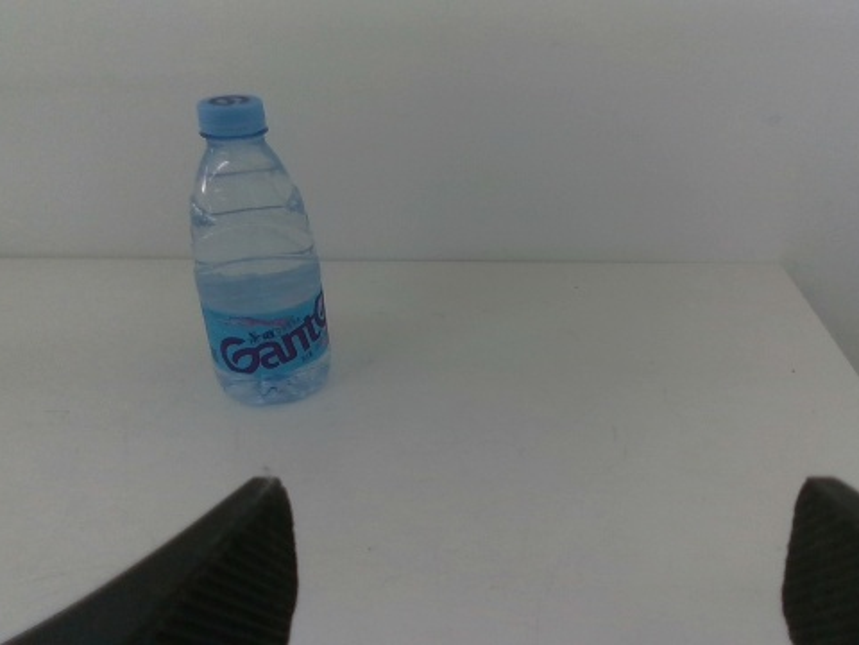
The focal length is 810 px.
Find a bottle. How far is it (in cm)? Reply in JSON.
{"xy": [255, 249], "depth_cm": 42.0}
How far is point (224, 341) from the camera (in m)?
0.439
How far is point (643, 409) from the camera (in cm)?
46.1
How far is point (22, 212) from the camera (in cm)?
63.4
